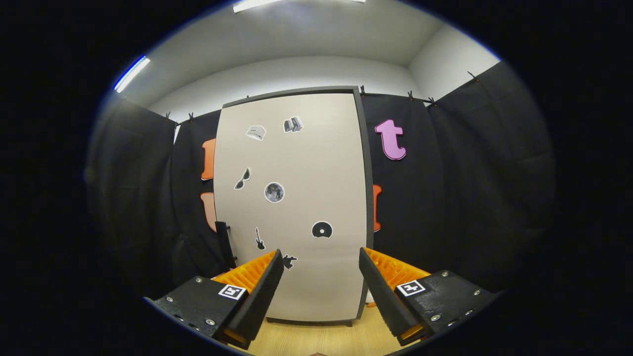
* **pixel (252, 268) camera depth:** 106 mm.
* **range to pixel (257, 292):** 75 mm.
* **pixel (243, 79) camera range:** 1105 mm.
